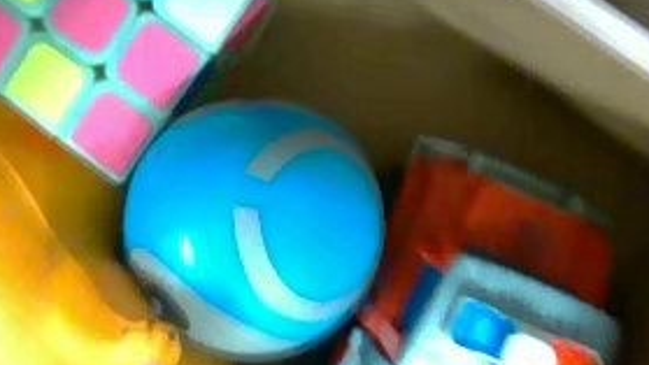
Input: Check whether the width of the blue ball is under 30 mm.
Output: No.
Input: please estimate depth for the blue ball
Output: About 156 mm.
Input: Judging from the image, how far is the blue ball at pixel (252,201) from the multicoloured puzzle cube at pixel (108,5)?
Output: About 58 mm.
